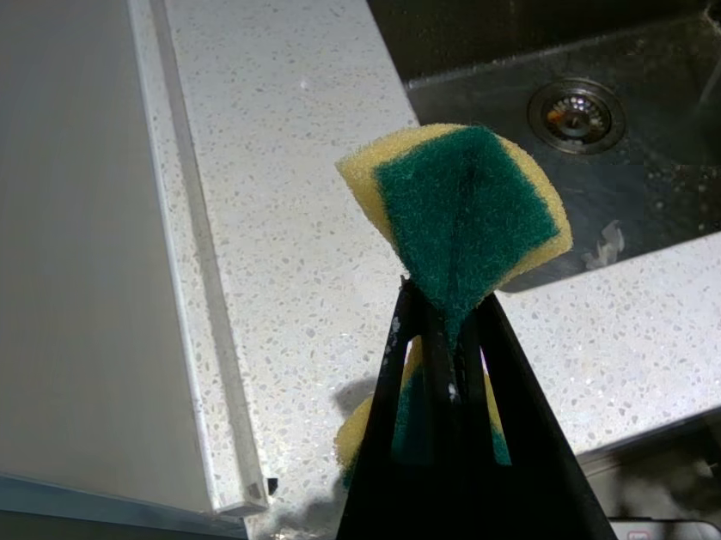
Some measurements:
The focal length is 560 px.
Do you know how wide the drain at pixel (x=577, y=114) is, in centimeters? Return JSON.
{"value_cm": 11.2}

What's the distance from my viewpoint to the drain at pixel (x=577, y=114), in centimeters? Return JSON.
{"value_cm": 65.4}

